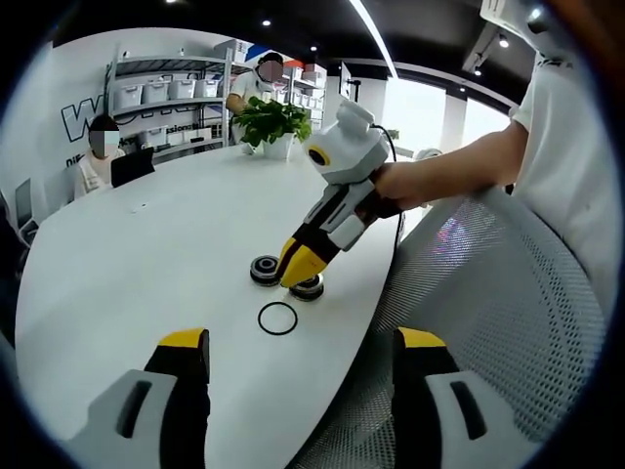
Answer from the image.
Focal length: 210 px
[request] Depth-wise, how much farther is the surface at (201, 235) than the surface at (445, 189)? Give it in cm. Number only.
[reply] 12.5
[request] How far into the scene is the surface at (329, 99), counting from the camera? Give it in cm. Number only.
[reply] 485.5
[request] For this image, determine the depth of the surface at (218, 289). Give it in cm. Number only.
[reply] 24.0
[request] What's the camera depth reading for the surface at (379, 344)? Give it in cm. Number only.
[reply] 21.2
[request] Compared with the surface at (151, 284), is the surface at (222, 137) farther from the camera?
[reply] Yes
